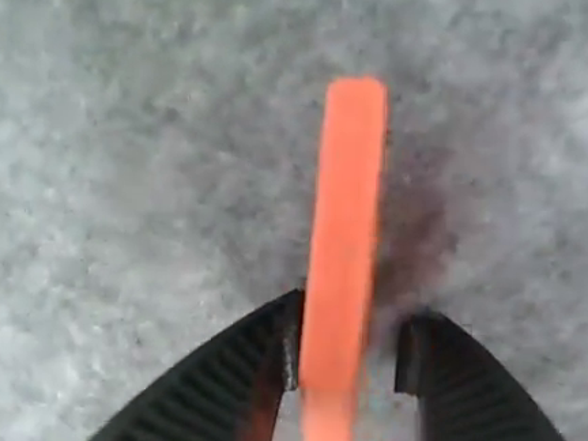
Give me the range from the camera to point [379, 406]. In cm, please.
12.9 centimetres

Between point [221, 357] and point [268, 139], how far is it (cm)?
3.9 centimetres

How far from point [379, 406] is point [267, 411] (cm)?
3.2 centimetres

From where this photo was taken, how far away is point [155, 14] (cm)?
11.0 centimetres

Can you tell how far point [268, 139] is from the camera (cm)?
11.3 centimetres

How far does point [221, 25] sit from point [155, 14] (cm)?
1.2 centimetres

closer to camera: point [221, 357] or point [6, 256]?
point [221, 357]

For this image, determine the depth of point [267, 411]. In cm, please.
10.7 centimetres

